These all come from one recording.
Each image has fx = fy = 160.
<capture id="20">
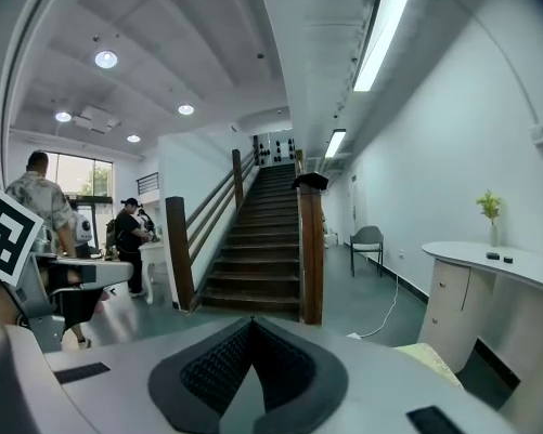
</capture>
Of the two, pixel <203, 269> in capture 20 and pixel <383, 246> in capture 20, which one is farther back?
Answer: pixel <383, 246> in capture 20
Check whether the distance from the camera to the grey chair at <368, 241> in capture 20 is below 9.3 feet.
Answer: yes
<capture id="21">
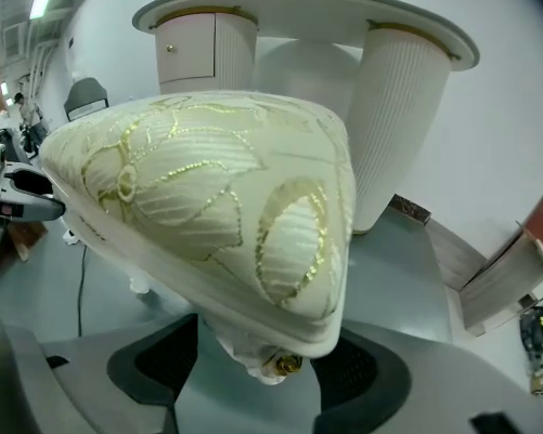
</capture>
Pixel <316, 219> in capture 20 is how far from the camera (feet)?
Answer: 4.2
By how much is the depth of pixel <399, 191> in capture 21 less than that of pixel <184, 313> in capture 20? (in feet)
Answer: 1.9
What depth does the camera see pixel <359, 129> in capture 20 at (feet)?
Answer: 9.9
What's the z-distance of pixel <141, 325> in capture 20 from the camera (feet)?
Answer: 3.8
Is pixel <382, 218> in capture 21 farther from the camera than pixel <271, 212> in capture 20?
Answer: no
